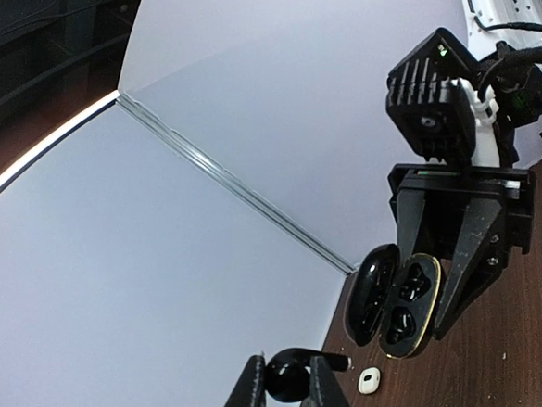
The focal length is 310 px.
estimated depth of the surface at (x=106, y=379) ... 536 mm
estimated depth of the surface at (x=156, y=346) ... 629 mm
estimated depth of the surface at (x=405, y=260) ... 156 mm
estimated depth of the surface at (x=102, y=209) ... 735 mm
